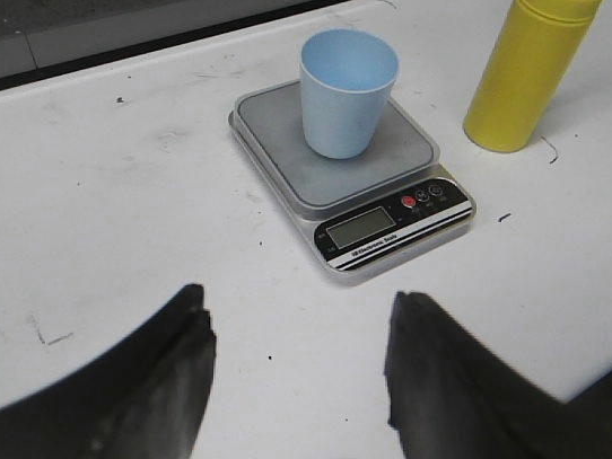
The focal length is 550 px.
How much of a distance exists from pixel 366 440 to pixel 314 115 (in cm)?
23.1

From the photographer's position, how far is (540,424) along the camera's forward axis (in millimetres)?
71

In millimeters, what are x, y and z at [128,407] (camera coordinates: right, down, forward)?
(-23, 23, 73)

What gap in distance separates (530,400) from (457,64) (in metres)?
0.592

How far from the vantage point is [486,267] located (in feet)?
1.469

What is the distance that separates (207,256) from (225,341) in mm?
73

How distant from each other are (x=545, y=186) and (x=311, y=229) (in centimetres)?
23.3

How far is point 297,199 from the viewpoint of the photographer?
429mm

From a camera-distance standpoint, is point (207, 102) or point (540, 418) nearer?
point (540, 418)

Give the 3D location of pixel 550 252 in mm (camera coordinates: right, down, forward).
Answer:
(203, 19, 463)

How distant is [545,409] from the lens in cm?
7.5

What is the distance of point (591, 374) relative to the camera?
0.398m

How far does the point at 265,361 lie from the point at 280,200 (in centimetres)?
13.0

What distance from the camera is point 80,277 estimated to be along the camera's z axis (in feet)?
1.369

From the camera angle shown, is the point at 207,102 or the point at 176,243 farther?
the point at 207,102

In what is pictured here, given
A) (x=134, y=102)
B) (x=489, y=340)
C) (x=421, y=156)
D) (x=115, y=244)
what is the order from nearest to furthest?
(x=489, y=340) < (x=115, y=244) < (x=421, y=156) < (x=134, y=102)

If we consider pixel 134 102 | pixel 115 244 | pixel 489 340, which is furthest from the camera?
pixel 134 102

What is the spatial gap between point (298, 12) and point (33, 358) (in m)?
0.482

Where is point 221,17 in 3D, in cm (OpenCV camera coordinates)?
(-9.3, -23.6, 60.7)

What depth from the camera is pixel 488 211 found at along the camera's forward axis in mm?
484

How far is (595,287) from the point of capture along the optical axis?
44.4cm

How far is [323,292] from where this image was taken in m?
0.423

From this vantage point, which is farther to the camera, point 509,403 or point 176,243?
point 176,243
